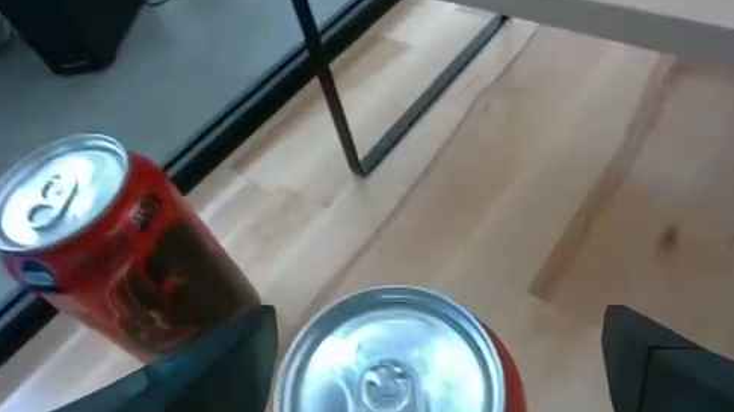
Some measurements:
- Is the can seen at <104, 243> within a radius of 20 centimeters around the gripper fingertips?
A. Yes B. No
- A. Yes
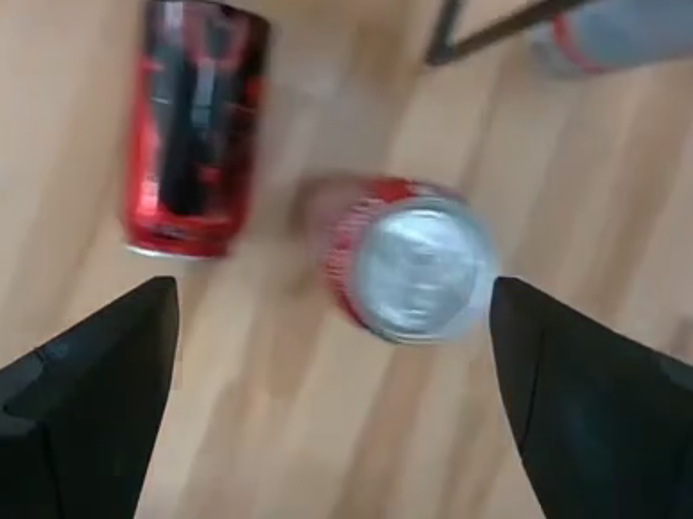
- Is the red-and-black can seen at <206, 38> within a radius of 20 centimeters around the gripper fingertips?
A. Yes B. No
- A. Yes
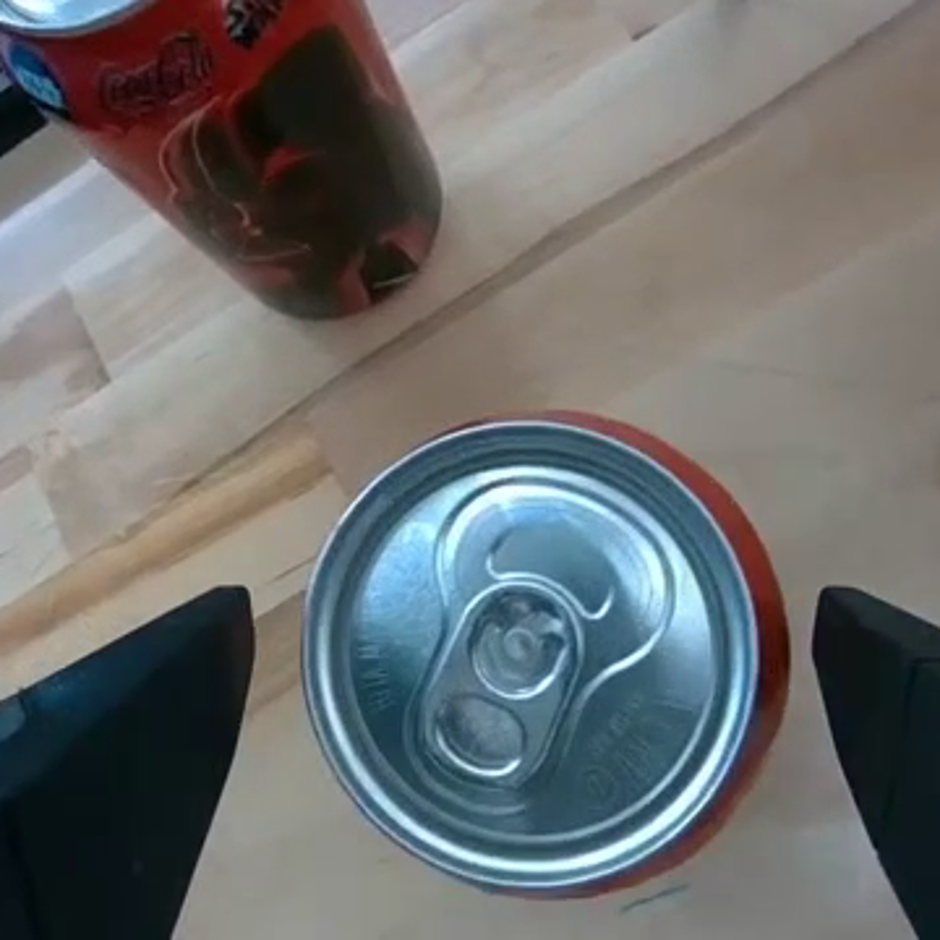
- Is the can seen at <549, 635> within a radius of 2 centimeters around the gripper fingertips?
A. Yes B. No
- A. Yes
